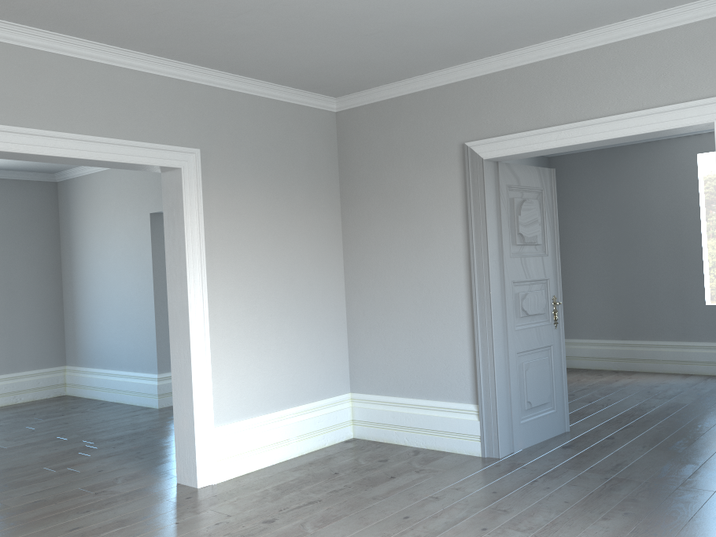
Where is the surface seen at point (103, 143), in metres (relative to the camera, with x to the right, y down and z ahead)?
(-1.49, -0.73, 4.07)

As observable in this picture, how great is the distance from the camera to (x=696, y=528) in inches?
134

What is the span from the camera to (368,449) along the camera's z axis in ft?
17.2

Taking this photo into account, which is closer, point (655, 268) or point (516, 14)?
point (516, 14)

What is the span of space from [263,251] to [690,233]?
5.15 meters

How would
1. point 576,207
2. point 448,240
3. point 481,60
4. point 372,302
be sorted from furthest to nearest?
1. point 576,207
2. point 372,302
3. point 448,240
4. point 481,60

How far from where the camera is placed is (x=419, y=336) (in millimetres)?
5232

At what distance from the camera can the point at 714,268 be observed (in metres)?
9.76

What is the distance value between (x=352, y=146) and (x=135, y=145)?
191cm

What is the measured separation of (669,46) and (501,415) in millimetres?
2577

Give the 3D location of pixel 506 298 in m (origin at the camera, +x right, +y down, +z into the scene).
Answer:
(1.05, 0.21, 4.94)

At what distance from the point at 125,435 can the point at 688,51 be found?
525 cm

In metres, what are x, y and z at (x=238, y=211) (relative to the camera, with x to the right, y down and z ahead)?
(-0.84, -0.40, 4.87)

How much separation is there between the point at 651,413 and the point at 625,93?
3.01 metres

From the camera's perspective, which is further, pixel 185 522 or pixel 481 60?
pixel 481 60

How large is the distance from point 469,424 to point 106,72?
3.31 m

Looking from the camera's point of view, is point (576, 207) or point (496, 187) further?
point (576, 207)

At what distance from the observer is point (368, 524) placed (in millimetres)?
3695

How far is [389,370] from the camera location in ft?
17.8

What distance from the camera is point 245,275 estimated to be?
4.89 m

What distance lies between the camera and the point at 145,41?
4034 millimetres

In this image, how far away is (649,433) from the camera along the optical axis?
5.27 meters

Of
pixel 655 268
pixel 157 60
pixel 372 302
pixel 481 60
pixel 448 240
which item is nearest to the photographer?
pixel 157 60
